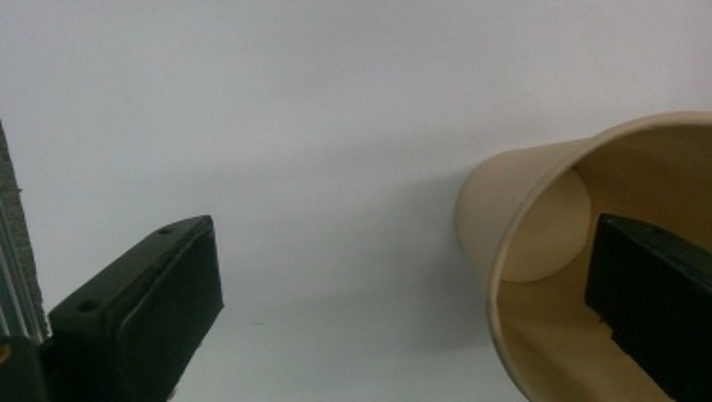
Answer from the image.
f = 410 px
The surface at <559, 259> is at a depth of 162 mm.
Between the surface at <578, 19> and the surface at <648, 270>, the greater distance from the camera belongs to the surface at <578, 19>.
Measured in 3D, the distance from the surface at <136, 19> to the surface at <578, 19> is 162 mm.
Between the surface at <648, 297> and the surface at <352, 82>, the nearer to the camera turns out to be the surface at <648, 297>.
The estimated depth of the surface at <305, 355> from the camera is 173 mm.
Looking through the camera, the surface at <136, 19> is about 151 mm away.
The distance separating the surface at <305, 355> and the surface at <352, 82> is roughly 114 mm.
